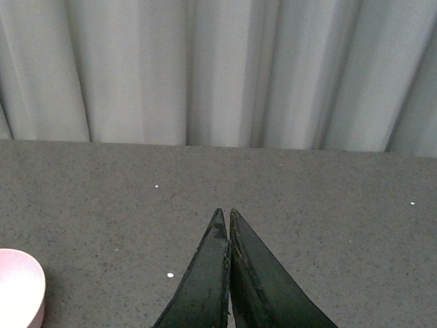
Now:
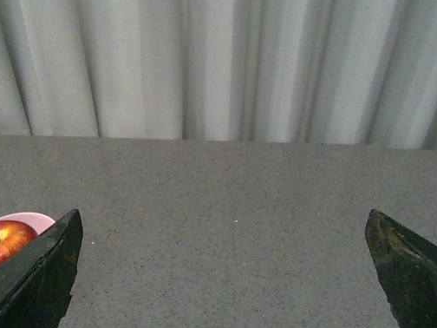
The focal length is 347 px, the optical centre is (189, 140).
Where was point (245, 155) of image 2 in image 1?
[259, 165]
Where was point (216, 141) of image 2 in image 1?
[224, 148]
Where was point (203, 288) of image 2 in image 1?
out of view
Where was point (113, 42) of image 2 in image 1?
[106, 33]
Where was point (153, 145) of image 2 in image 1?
[153, 152]
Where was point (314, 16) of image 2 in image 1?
[344, 5]
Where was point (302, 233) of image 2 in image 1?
[334, 268]
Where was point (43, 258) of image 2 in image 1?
on the gripper
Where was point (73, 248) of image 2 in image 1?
on the gripper
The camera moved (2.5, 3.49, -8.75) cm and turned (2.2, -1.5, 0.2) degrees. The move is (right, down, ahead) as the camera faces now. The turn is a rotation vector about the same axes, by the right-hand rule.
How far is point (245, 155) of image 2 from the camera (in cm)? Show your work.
Same point in image 1: (259, 165)
Lens distortion: small
With the camera's turn undone = (259, 165) rotated by (-2.2, 1.5, -0.2) degrees = (269, 178)
Disparity in x = 269 − 245 = 24 px
Pixels from centre = 269 − 189 = 80 px
Depth = (focal length × move right − pixels from centre × move ahead) / disparity = (347 × 2.5 − 80 × (-8.75)) / 24 = (867.5 − (-700)) / 24 = 1567.5 / 24 = 65.3 cm
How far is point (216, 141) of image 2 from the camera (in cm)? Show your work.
Same point in image 1: (224, 148)
Lens distortion: small
With the camera's turn undone = (224, 148) rotated by (-2.2, 1.5, -0.2) degrees = (233, 161)
Disparity in y = 161 − 141 = 20 px
Pixels from centre = 161 − 140 = 21 px
Depth = (focal length × move down − pixels from centre × move ahead) / disparity = (347 × 3.49 − 21 × (-8.75)) / 20 = (1211.03 − (-183.75)) / 20 = 1394.78 / 20 = 69.7 cm
